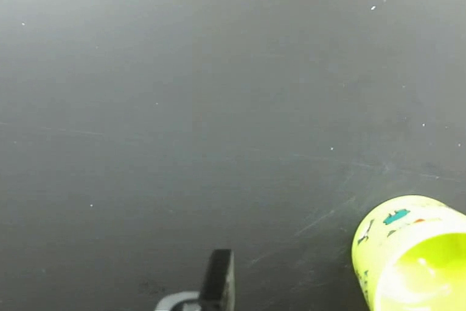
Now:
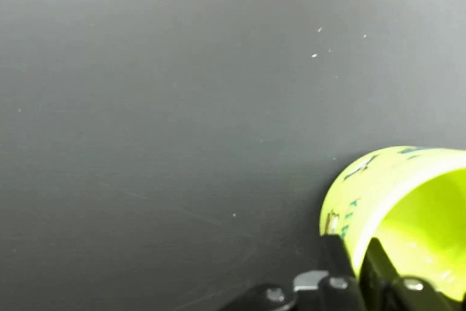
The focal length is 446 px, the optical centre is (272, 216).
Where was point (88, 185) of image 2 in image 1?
[216, 149]
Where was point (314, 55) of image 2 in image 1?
[372, 6]
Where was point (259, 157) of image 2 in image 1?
[343, 98]
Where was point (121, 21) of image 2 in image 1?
[220, 16]
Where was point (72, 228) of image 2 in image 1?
[211, 186]
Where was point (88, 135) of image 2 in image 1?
[210, 110]
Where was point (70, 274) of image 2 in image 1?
[215, 221]
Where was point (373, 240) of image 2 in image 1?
moved
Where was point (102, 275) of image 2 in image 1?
[239, 217]
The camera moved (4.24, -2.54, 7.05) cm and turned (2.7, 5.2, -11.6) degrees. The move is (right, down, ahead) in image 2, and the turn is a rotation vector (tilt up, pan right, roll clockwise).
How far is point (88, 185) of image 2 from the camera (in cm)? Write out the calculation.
In image 1: (216, 149)
Lens distortion: small
Without the rotation = (216, 149) rotated by (-2.7, -5.2, 11.6) degrees = (188, 155)
Parallax in x = 188 - 88 = 100 px
Pixels from centre = 188 - 272 = -84 px
Depth = (focal length * move right - pixels from centre * move ahead) / parallax = (446 * 4.24 - (-84) * 7.05) / 100 = (1891.04 - (-592.2)) / 100 = 2483.24 / 100 = 24.8 cm
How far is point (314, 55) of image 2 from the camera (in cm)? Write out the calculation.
In image 1: (372, 6)
Lens distortion: small
Without the rotation = (372, 6) rotated by (-2.7, -5.2, 11.6) degrees = (365, 54)
Parallax in x = 365 - 314 = 51 px
Pixels from centre = 365 - 272 = 93 px
Depth = (focal length * move right - pixels from centre * move ahead) / parallax = (446 * 4.24 - 93 * 7.05) / 51 = (1891.04 - 655.65) / 51 = 1235.39 / 51 = 24.2 cm
